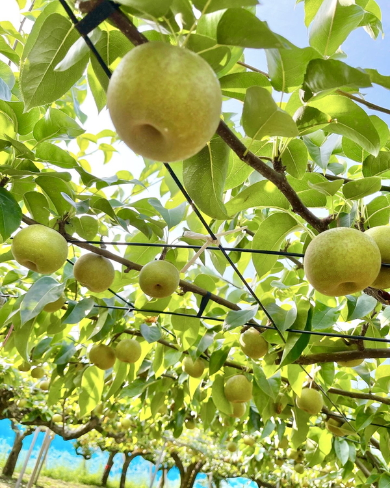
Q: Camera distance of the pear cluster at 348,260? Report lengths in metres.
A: Roughly 0.692 metres.
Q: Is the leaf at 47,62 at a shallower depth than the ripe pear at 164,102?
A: No.
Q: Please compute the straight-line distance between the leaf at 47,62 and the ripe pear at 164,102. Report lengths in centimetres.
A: I get 20.9 centimetres.
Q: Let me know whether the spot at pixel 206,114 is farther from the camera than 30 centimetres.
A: Yes.
